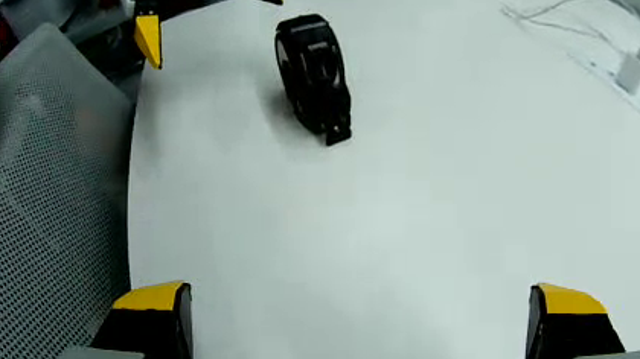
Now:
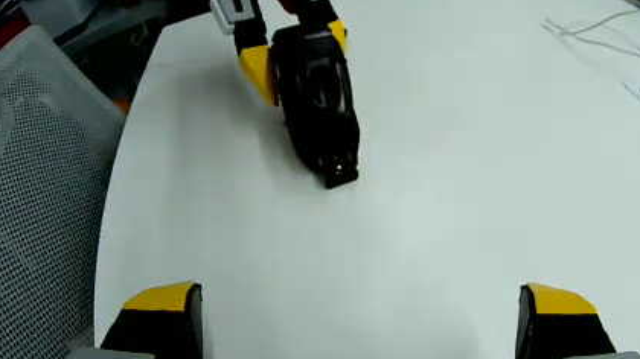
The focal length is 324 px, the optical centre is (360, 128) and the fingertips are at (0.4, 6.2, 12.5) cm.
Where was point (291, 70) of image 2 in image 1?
[296, 52]
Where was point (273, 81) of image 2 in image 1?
[276, 63]
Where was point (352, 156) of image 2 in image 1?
[345, 118]
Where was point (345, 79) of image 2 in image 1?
[339, 59]
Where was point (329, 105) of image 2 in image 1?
[328, 78]
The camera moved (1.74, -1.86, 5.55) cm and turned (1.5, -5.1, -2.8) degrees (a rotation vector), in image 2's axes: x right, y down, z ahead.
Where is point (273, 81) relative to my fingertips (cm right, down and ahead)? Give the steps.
In image 1: (276, 63)
Lens distortion: small
With the camera's turn undone = (276, 63) rotated by (-1.5, 5.1, 2.8) degrees = (309, 70)
Shift in x = 309 - 273 = 36 px
Pixels from centre = 309 - 360 = -51 px
Depth = (focal length · move right - pixels from centre · move ahead) / shift = (324 · 1.74 - (-51) · 5.55) / 36 = (563.76 - (-283.05)) / 36 = 846.81 / 36 = 23.5 cm
Right of the camera ≈ -6.6 cm
Down from the camera ≈ -3.5 cm
From the fingertips = (right, down, depth) - fingertips = (-6.6, -3.5, 23.5) - (0.4, 6.2, 12.5) = (-7.0, -9.7, 11.0) cm
Would the fingertips close on that exact spot? no
